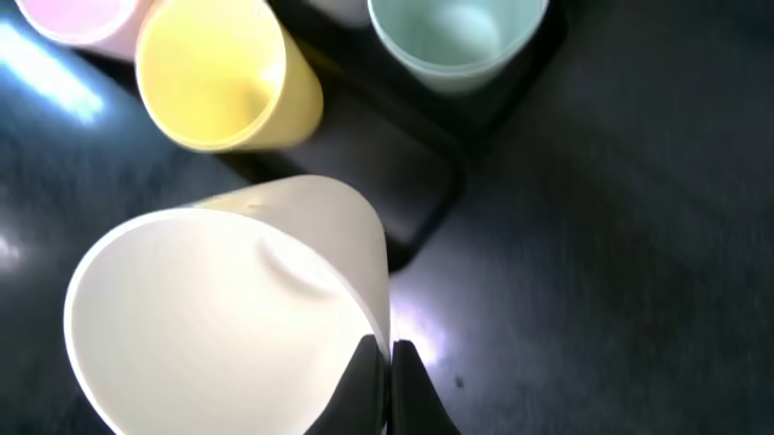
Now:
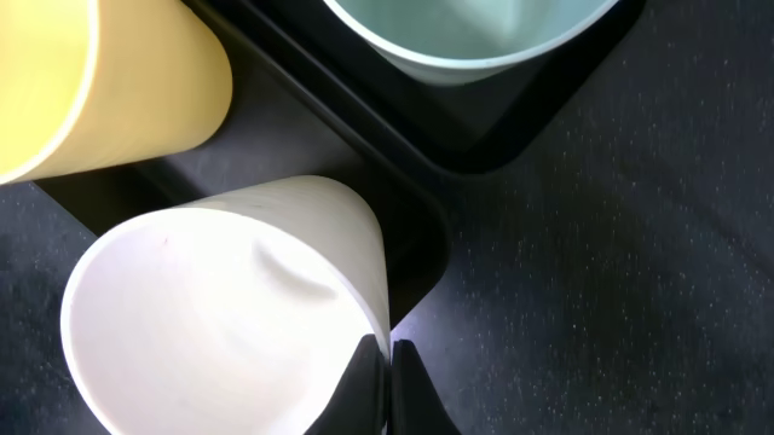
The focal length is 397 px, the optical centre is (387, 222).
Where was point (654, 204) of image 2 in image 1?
[608, 160]
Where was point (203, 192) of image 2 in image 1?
[302, 174]
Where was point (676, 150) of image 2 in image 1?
[618, 122]
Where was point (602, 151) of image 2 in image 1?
[567, 126]
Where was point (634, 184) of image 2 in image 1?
[592, 147]
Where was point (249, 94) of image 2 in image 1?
[332, 108]
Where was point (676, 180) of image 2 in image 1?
[621, 142]
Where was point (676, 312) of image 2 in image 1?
[635, 237]
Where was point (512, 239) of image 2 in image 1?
[511, 192]
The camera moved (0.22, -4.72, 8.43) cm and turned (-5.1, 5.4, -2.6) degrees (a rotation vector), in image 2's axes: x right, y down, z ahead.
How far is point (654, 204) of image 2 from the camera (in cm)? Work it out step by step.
Same point in image 1: (608, 160)
Lens distortion: small
Corrected for the turn = (608, 160) rotated by (5.1, -5.4, 2.6) degrees = (568, 136)
Disparity in x = 568 − 654 = -86 px
Pixels from centre = 568 − 387 = 181 px
Depth = (focal length × move right − pixels from centre × move ahead) ÷ disparity = (397 × 0.22 − 181 × 8.43) ÷ (-86) = (87.34 − 1525.83) ÷ (-86) = -1438.49 ÷ (-86) = 16.7 cm
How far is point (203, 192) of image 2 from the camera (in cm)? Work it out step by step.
Same point in image 1: (302, 174)
Lens distortion: small
Corrected for the turn = (302, 174) rotated by (5.1, -5.4, 2.6) degrees = (263, 131)
Disparity in y = 131 − 192 = -61 px
Pixels from centre = 131 − 222 = -91 px
Depth = (focal length × move down − pixels from centre × move ahead) ÷ disparity = (397 × (-4.72) − (-91) × 8.43) ÷ (-61) = (-1873.84 − (-767.13)) ÷ (-61) = -1106.71 ÷ (-61) = 18.1 cm
